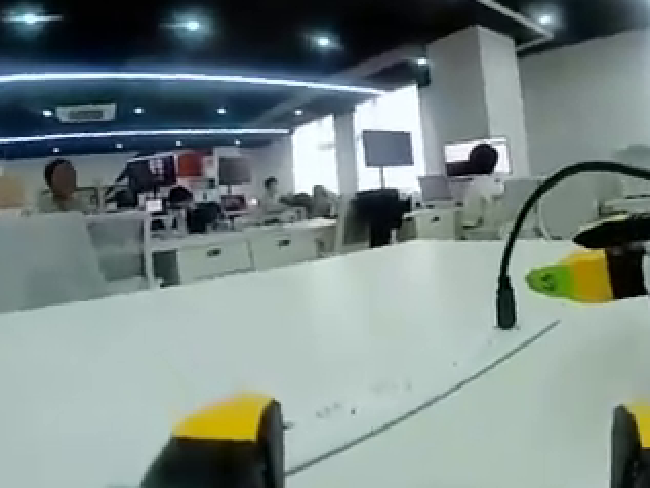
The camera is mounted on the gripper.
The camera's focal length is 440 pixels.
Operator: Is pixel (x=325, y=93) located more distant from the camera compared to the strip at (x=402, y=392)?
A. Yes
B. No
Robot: A.
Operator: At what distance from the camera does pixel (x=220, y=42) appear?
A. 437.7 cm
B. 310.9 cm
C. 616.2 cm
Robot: A.
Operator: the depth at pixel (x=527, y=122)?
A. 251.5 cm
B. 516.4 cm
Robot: B.
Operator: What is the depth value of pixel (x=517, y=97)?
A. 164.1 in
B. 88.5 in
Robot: A.
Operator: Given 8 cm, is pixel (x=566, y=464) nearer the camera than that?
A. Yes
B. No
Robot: B.
